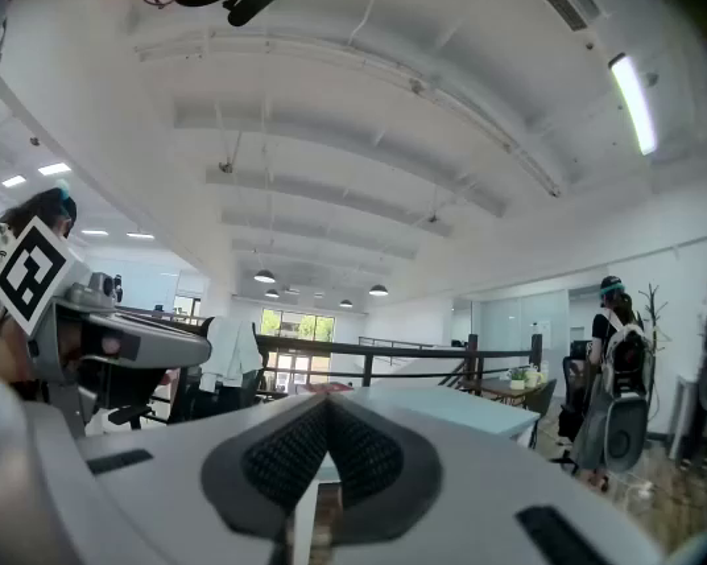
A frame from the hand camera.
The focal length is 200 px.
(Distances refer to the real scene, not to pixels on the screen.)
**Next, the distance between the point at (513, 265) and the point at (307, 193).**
4.22 meters

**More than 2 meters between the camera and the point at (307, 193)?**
Yes

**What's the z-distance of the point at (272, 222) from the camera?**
4.52 meters

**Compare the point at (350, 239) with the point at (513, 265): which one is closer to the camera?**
The point at (513, 265)

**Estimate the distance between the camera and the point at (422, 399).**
1.05 meters

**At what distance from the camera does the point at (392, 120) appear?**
2.27 meters

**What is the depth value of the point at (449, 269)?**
4.91 meters

